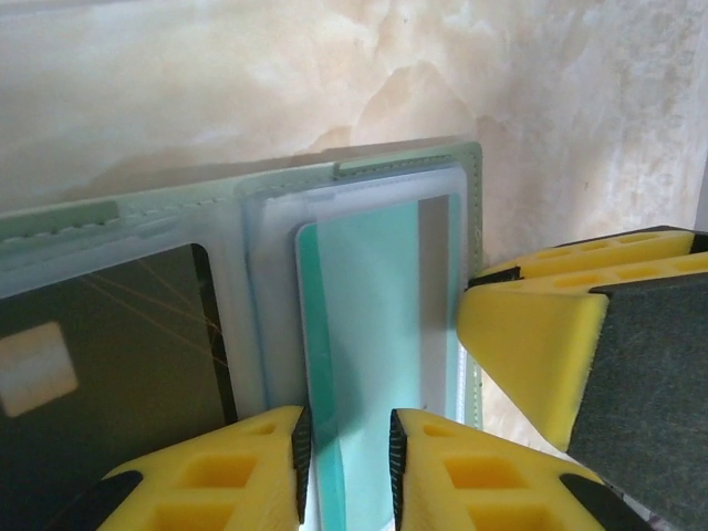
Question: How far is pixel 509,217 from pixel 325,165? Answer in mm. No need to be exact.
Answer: 87

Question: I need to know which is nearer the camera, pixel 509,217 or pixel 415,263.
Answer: pixel 415,263

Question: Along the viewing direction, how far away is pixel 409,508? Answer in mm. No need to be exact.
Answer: 72

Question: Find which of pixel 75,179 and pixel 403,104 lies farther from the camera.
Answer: pixel 403,104

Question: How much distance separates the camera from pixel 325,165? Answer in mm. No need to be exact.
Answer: 93

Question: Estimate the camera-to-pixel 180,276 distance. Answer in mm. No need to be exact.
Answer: 74

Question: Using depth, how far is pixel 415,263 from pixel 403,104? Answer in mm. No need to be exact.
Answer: 40

